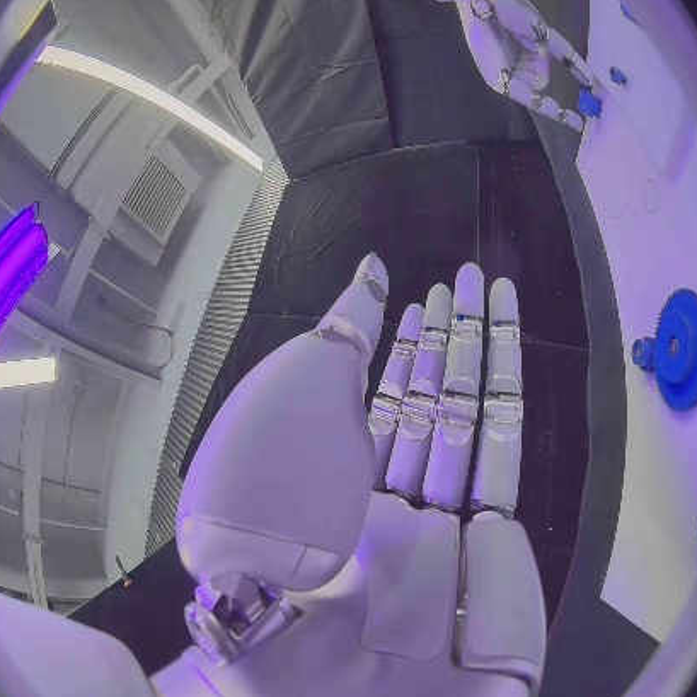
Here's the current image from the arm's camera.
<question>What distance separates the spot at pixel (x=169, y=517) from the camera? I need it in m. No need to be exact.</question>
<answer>0.95 metres, roughly.</answer>
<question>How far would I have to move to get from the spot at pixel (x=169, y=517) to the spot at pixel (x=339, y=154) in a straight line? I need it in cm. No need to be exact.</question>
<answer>Roughly 194 centimetres.</answer>
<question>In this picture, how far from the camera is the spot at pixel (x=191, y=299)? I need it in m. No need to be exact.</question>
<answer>The spot at pixel (x=191, y=299) sits about 1.56 metres away.</answer>
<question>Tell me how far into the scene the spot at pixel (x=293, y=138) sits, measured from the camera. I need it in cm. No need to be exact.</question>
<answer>I'd say 112 centimetres.</answer>
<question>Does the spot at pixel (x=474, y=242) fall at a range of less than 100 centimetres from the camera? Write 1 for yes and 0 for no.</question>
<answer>1</answer>
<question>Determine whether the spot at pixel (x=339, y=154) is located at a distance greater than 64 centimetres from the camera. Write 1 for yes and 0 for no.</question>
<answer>1</answer>
